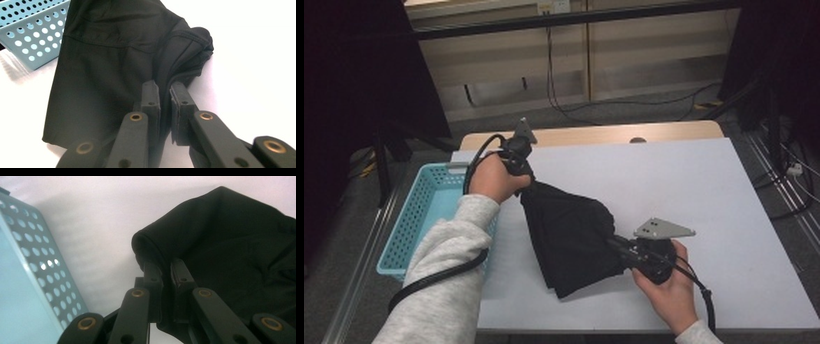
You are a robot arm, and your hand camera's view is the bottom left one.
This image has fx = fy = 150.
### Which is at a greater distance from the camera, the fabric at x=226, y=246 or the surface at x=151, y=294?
fabric at x=226, y=246

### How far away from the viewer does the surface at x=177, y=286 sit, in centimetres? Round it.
8

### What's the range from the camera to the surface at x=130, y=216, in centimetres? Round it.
21

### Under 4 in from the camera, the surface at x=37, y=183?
No.

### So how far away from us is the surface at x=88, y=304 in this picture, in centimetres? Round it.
21

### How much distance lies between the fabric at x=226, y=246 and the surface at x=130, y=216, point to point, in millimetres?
130

